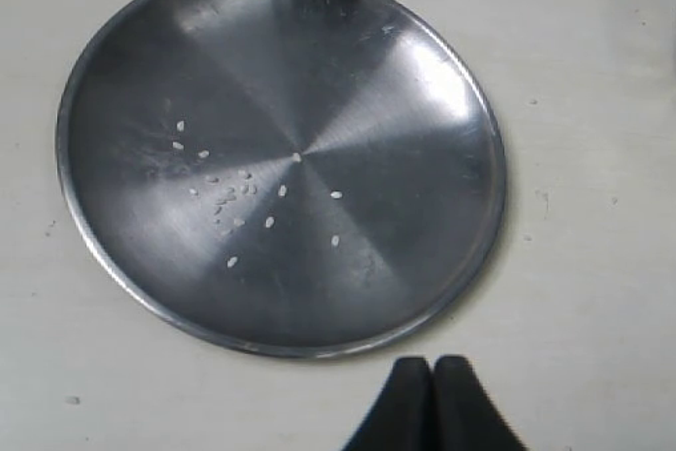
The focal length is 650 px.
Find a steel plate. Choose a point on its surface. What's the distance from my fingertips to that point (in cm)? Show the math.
Where the fingertips would meet: at (433, 407), depth ≈ 12.0 cm
Steel plate: at (282, 158), depth ≈ 30.6 cm
Forward = object depth − fingertip depth = 30.6 − 12.0 = 18.6 cm
Right of the fingertips ≈ -6.8 cm
Down from the fingertips ≈ -6.6 cm
Straight-line distance = √(forward² + right² + down²) = √(18.6² + (-6.8)² + (-6.6)²) = 20.9 cm
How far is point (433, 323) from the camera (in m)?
0.299
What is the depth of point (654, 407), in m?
0.314
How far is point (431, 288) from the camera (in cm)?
29.8
